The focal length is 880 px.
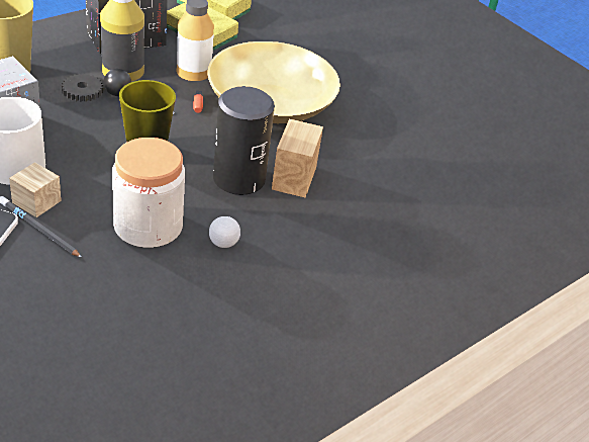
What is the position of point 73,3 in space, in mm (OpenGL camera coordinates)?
(-707, 694, -2812)

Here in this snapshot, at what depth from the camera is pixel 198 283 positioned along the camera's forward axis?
3.192 ft

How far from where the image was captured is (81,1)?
111.32 inches

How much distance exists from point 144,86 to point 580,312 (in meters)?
0.77

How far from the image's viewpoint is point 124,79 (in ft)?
3.91

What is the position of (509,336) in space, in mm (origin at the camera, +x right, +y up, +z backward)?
(101, -54, -414)

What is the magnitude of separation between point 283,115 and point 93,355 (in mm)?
424

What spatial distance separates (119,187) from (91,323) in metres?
0.15

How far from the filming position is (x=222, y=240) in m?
1.00

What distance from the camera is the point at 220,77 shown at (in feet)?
4.06

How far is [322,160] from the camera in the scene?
116.2 centimetres

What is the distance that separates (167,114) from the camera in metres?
1.07

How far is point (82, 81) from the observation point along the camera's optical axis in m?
1.21

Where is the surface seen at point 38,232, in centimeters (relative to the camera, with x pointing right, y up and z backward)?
(-29.0, -1.3, -100.3)

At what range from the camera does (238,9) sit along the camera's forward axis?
139.5 cm
